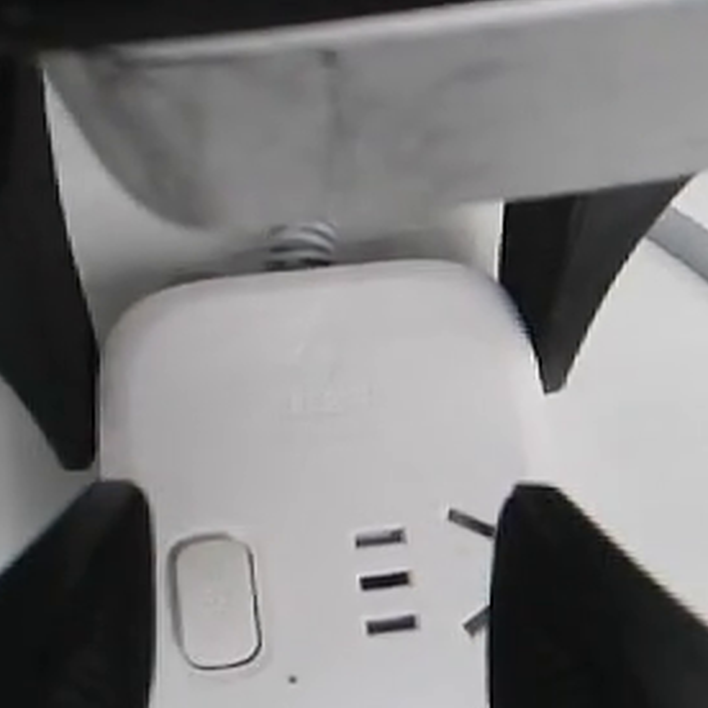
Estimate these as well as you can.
Input: How long is the switch near <216, 601> in actual size? Round it. Answer in a sentence.
Output: The physical length of the switch near <216, 601> comes to roughly 2 cm.
Input: From the switch near <216, 601>, how far is the power strip near <324, 429>? Round it. Answer in a sentence.
Output: Measured in 3D, the distance from the switch near <216, 601> to the power strip near <324, 429> is 3 cm.
